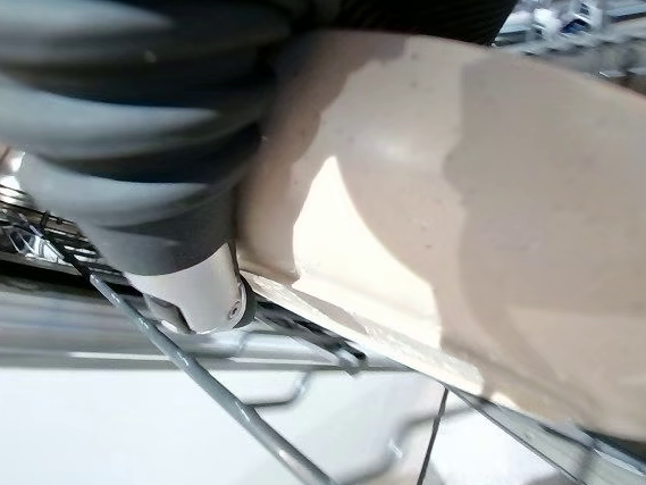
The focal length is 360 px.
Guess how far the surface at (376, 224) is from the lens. 8.3 cm
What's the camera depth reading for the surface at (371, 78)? 7.6 cm
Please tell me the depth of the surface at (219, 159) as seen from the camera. 6.3 cm
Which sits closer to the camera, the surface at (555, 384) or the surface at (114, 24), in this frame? the surface at (114, 24)
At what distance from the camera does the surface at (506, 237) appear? 7.6 cm
